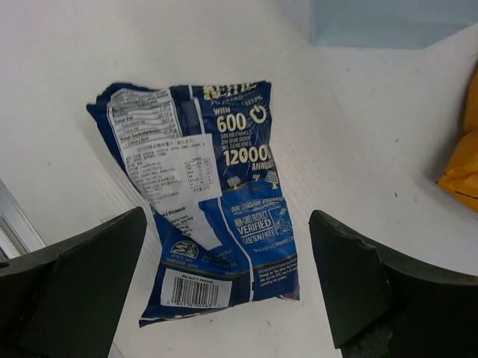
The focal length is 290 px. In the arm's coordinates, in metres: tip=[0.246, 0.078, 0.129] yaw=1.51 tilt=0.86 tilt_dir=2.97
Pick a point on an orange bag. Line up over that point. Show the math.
Orange bag: at (464, 149)
Going straight down, the gripper lands at: (218, 200)
Gap right in the image: about 0.212 m
Gap up in the image: about 0.044 m
Image right, in the arm's axes = (cos(yaw), sin(yaw)) = (cos(1.51), sin(1.51)) = (0.061, 0.998)
Image up, in the arm's axes = (-sin(yaw), cos(yaw)) = (-0.998, 0.061)
Move = gap right * image right + gap up * image up = 0.212 * (0.061, 0.998) + 0.044 * (-0.998, 0.061) = (-0.031, 0.214) m
New position = tip + move = (0.246, 0.078) + (-0.031, 0.214) = (0.215, 0.292) m
Distance to move = sqrt((-0.031)^2 + 0.214^2) = 0.216 m
Already lined up (within 0.02 m)? 0.216 >= 0.02, so no
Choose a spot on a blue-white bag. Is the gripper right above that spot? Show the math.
Blue-white bag: at (202, 187)
Going straight down, the gripper lands at: (218, 200)
Gap right in the image: about -0.013 m
Gap up in the image: about 0.011 m
Image right, in the arm's axes = (cos(yaw), sin(yaw)) = (cos(1.51), sin(1.51)) = (0.061, 0.998)
Image up, in the arm's axes = (-sin(yaw), cos(yaw)) = (-0.998, 0.061)
Move = gap right * image right + gap up * image up = -0.013 * (0.061, 0.998) + 0.011 * (-0.998, 0.061) = (-0.012, -0.012) m
New position = tip + move = (0.246, 0.078) + (-0.012, -0.012) = (0.234, 0.066) m
Distance to move = sqrt((-0.012)^2 + (-0.012)^2) = 0.017 m
Lined up (within 0.02 m)? 0.017 < 0.02, so yes
